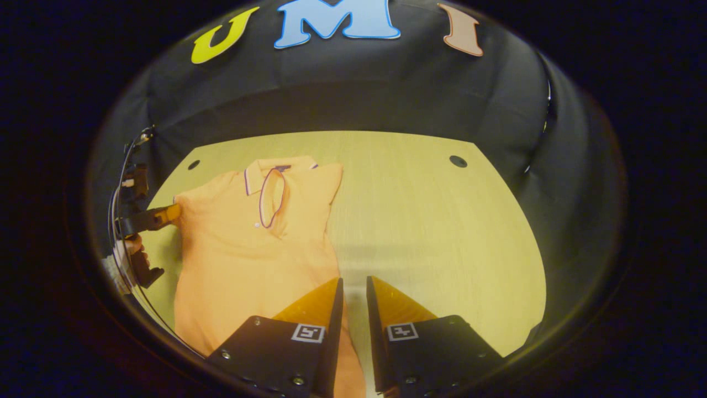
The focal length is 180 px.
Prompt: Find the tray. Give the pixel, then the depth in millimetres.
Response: I can't tell, because I don't see any tray.

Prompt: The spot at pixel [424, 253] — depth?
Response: 242 mm.

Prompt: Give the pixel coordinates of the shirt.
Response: [248, 249]

